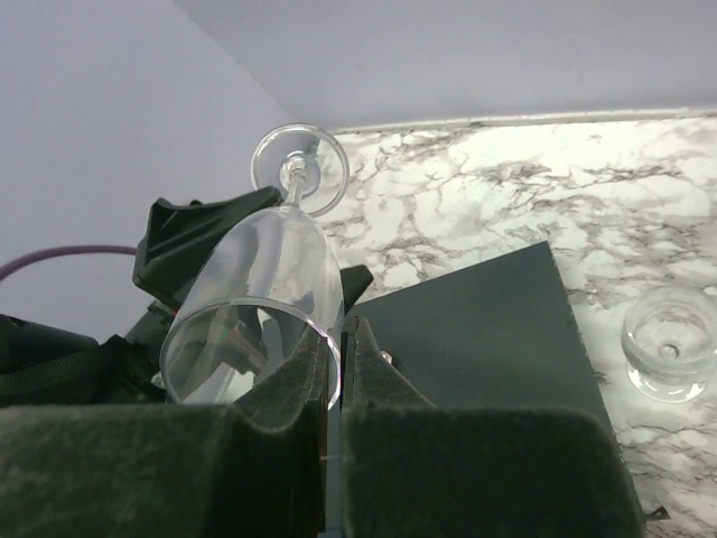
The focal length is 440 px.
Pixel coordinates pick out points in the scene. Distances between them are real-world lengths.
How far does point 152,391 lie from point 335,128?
2.171 ft

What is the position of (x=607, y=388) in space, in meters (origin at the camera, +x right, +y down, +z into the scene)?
(0.259, 0.122, 0.459)

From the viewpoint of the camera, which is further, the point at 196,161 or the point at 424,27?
the point at 196,161

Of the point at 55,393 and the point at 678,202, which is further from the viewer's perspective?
the point at 678,202

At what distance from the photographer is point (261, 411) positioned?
2.95 inches

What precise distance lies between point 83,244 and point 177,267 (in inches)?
17.49

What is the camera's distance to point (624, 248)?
498 mm

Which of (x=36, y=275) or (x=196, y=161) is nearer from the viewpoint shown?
(x=36, y=275)

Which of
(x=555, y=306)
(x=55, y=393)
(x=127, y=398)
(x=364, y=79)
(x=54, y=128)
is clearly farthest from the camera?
(x=364, y=79)

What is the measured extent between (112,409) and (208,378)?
0.118 meters

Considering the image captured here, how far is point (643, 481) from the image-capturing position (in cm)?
41.6

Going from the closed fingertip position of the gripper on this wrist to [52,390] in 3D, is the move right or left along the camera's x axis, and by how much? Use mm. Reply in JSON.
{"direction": "left", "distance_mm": 168}

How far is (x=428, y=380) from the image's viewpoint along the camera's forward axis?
0.519 metres

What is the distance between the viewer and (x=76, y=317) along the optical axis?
0.591 meters

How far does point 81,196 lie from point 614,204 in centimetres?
67.8

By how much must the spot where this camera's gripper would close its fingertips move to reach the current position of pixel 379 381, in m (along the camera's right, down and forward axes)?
(0.009, 0.003, -0.059)

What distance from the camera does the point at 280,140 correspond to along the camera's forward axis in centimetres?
31.1

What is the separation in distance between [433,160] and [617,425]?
437mm

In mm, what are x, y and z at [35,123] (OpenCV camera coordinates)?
(-397, -180, 527)

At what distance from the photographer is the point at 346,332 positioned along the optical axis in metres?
0.129

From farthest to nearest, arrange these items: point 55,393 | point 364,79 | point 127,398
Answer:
point 364,79 > point 127,398 > point 55,393

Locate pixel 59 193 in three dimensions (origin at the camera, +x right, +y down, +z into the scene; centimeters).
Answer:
(-38.7, -10.1, 55.7)

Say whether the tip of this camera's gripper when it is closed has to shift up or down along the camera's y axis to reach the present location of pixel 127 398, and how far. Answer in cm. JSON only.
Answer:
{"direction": "down", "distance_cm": 6.3}

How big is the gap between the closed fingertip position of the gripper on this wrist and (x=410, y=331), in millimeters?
413

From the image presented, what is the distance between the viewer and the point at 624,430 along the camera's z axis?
1.437 feet

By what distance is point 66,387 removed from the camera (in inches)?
9.80

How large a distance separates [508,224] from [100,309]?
0.577 metres
